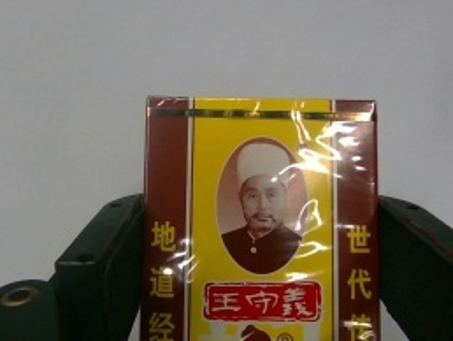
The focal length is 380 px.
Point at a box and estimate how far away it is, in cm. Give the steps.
Location: (260, 306)
Edge pixels: (146, 253), (376, 253)
Size in the image = 376 - 146 = 230 px
Actual size ≈ 5.2 cm
Distance = focal length * actual size / size in the image = 380 * 5.2 / 230 = 8.6 cm
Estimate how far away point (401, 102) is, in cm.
16.9
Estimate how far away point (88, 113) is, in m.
0.180
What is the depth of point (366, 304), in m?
0.083
